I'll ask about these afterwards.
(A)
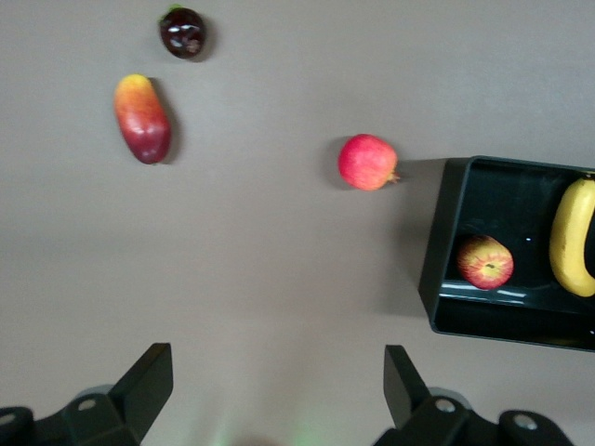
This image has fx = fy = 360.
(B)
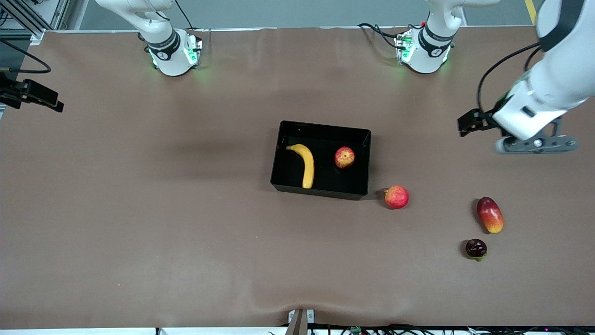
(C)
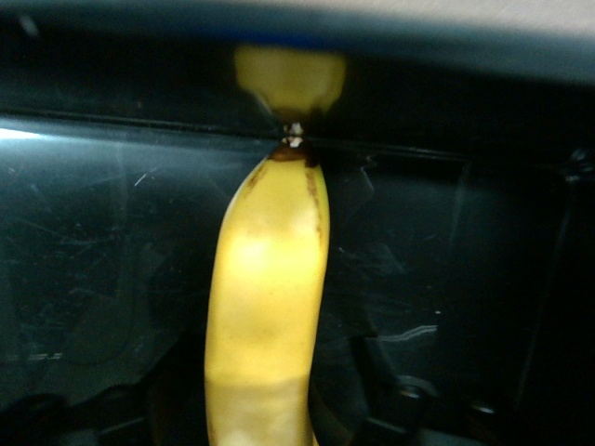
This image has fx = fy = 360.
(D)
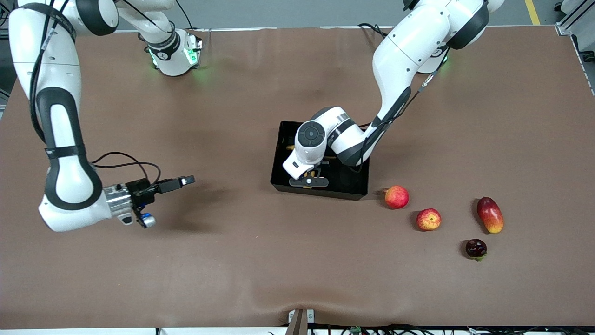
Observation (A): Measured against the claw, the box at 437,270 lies right.
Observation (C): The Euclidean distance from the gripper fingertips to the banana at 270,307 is 7.6 centimeters.
